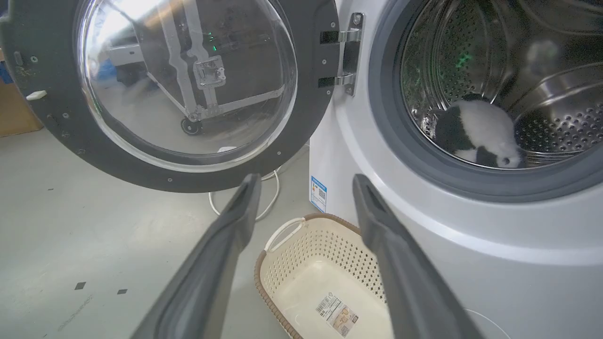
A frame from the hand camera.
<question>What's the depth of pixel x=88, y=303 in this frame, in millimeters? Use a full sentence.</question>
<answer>Pixel x=88, y=303 appears at a camera distance of 532 millimeters.</answer>
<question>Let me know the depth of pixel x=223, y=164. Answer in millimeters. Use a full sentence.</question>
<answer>Looking through the camera, pixel x=223, y=164 is about 363 millimeters away.</answer>
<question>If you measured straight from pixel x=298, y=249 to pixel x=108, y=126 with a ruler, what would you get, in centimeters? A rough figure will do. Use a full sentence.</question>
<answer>The direct distance between pixel x=298, y=249 and pixel x=108, y=126 works out to 44 centimeters.</answer>
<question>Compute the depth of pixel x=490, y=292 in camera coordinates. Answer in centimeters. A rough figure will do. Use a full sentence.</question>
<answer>The range from the camera to pixel x=490, y=292 is 35 centimeters.</answer>
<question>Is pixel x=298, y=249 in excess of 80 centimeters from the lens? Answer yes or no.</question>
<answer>No.</answer>
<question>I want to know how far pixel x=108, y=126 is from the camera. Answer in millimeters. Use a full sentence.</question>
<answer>Looking through the camera, pixel x=108, y=126 is about 298 millimeters away.</answer>
